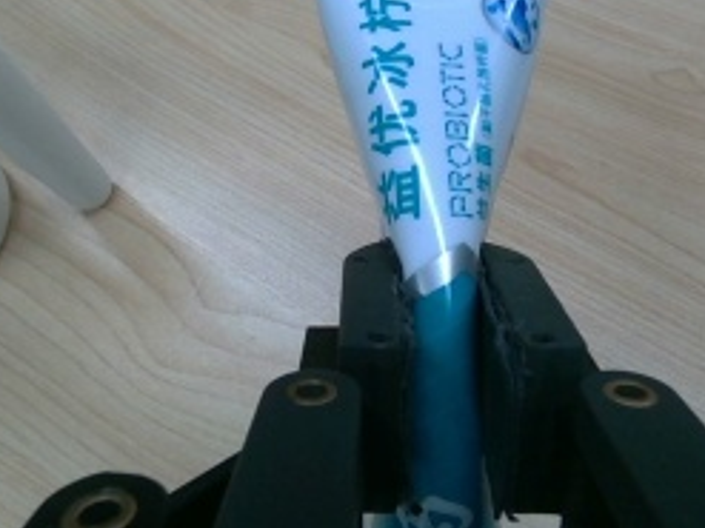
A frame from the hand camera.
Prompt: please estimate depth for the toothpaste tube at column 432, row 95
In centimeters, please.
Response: around 9.0 cm

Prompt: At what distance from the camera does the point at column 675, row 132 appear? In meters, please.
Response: around 0.226 m

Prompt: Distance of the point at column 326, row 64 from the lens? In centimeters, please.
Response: around 25.0 cm

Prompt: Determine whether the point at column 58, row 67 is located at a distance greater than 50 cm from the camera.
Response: no

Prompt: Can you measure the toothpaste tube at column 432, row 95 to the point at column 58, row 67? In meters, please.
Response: around 0.226 m

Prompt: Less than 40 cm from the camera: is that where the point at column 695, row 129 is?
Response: yes

